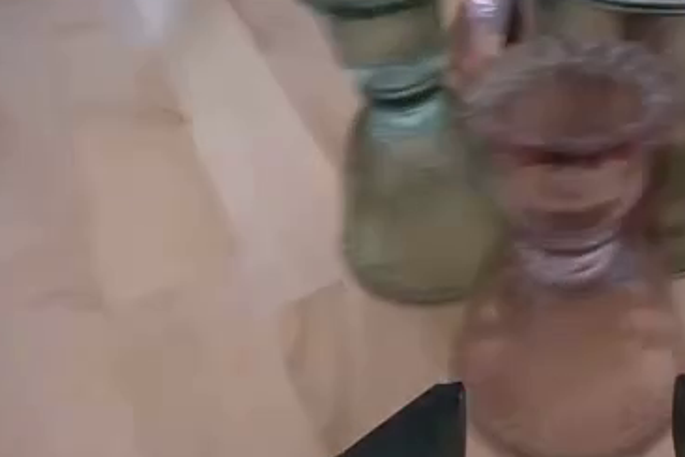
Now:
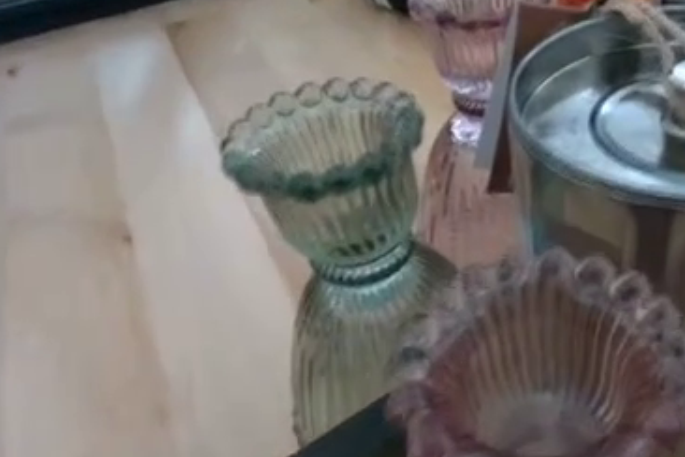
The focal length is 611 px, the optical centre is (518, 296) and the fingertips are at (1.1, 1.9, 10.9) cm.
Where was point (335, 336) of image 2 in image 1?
[382, 162]
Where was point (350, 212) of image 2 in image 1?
[399, 33]
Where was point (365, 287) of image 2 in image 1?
[405, 114]
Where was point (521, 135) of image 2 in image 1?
out of view
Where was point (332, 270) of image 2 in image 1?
[381, 94]
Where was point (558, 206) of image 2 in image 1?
[560, 24]
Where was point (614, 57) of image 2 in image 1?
out of view
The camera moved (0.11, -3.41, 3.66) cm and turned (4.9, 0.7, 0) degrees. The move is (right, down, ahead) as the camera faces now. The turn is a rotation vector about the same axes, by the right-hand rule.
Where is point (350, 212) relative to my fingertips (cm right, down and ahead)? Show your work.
Same point in image 1: (399, 33)
Lens distortion: small
With the camera's turn undone = (399, 33) rotated by (-4.9, -0.7, 0) degrees = (395, 92)
Shift in y = 92 - 212 = -120 px
Pixels from centre = 92 - 296 = -204 px
Depth = (focal length * move down - pixels from centre * move ahead) / shift = (611 * (-3.41) - (-204) * 3.66) / (-120) = (-2083.51 - (-746.64)) / (-120) = -1336.87 / (-120) = 11.1 cm
Right of the camera = (x - centre x) * depth / focal length = (350 - 518) * 11.1 / 611 = -3.1 cm
Down from the camera = (y - centre y) * depth / focal length = (212 - 296) * 11.1 / 611 = -1.5 cm
Offset = (right, down, depth) - fingertips = (-3.1, -1.5, 11.1) - (1.1, 1.9, 10.9) = (-4.2, -3.4, 0.2) cm
Would the fingertips close on that exact spot? no
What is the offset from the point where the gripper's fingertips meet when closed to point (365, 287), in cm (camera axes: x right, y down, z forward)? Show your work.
Same point in image 1: (405, 114)
Lens distortion: small
With the camera's turn undone = (405, 114) rotated by (-4.9, -0.7, 0) degrees = (400, 169)
Shift in y = 169 - 287 = -118 px
Pixels from centre = 169 - 296 = -127 px
Depth = (focal length * move down - pixels from centre * move ahead) / shift = (611 * (-3.41) - (-127) * 3.66) / (-118) = (-2083.51 - (-464.82)) / (-118) = -1618.69 / (-118) = 13.7 cm
Right of the camera = (x - centre x) * depth / focal length = (365 - 518) * 13.7 / 611 = -3.4 cm
Down from the camera = (y - centre y) * depth / focal length = (287 - 296) * 13.7 / 611 = -0.2 cm
Offset = (right, down, depth) - fingertips = (-3.4, -0.2, 13.7) - (1.1, 1.9, 10.9) = (-4.5, -2.1, 2.8) cm
Would the fingertips close on that exact spot? no
